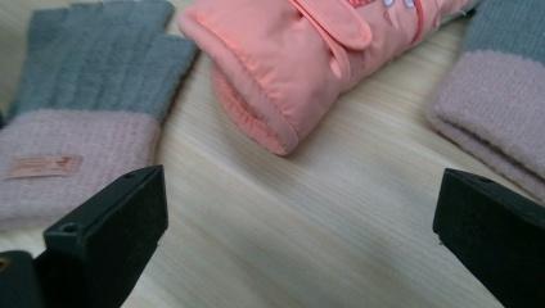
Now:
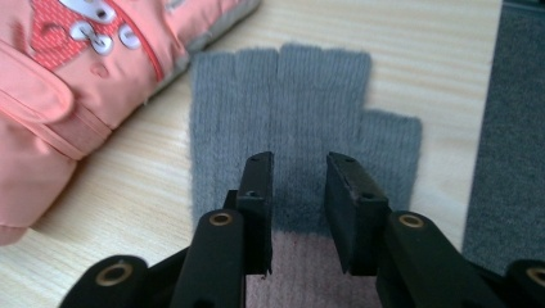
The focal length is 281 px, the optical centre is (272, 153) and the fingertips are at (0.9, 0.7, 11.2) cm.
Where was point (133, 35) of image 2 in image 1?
out of view
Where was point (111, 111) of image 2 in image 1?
[382, 57]
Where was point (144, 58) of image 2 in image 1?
[416, 18]
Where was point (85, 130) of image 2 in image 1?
[361, 67]
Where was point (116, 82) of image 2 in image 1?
[396, 32]
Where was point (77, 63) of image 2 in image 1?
[373, 7]
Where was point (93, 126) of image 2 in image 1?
[366, 66]
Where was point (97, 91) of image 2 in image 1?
[383, 35]
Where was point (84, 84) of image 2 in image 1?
[376, 26]
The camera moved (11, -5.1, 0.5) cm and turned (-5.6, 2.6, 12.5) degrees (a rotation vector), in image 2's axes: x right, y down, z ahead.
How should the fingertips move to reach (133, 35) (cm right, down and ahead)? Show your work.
Match in image 1: out of view, so can't triangulate
Depth ≈ 13.1 cm
Right of the camera ≈ -6.6 cm
Down from the camera ≈ -5.6 cm
From the fingertips = (right, down, depth) − fingertips = (-6.6, -5.6, 13.1) − (0.9, 0.7, 11.2) = (-7.5, -6.3, 1.9) cm
If I closed now, would that point be between the fingertips? no
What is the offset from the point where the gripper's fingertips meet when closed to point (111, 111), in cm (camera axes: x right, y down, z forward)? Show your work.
Match in image 1: (382, 57)
Lens distortion: small
Without the rotation = (382, 57) rotated by (5.6, -2.6, -12.5) degrees = (345, 6)
Parallax in x = 345 − 111 = 234 px
Pixels from centre = 345 − 272 = 73 px
Depth = (focal length × move right − pixels from centre × move ahead) / parallax = (281 × 11 − 73 × 0.5) / 234 = (3091 − 36.5) / 234 = 3054.5 / 234 = 13.1 cm
Right of the camera = (x − centre x) × depth / focal length = (111 − 272) × 13.1 / 281 = -7.5 cm
Down from the camera = (y − centre y) × depth / focal length = (111 − 153) × 13.1 / 281 = -2.0 cm
From the fingertips = (right, down, depth) − fingertips = (-7.5, -2.0, 13.1) − (0.9, 0.7, 11.2) = (-8.4, -2.7, 1.9) cm
If I closed now, would that point be between the fingertips? no
